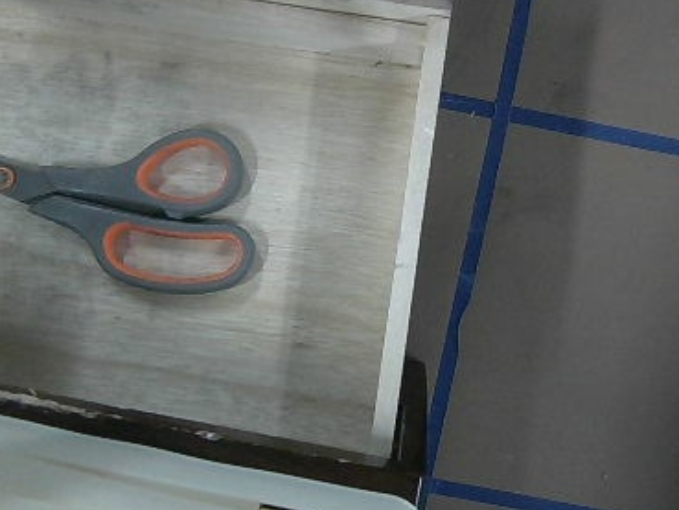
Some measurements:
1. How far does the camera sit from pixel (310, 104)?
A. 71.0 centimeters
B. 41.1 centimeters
B. 41.1 centimeters
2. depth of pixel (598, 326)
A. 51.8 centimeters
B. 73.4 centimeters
A. 51.8 centimeters
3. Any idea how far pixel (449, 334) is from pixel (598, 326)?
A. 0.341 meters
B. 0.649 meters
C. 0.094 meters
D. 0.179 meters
C. 0.094 meters
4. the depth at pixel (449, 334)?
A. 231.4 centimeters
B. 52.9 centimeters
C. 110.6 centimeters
B. 52.9 centimeters
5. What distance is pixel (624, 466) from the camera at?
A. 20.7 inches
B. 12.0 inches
A. 20.7 inches
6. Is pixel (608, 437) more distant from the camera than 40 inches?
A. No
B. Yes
A. No
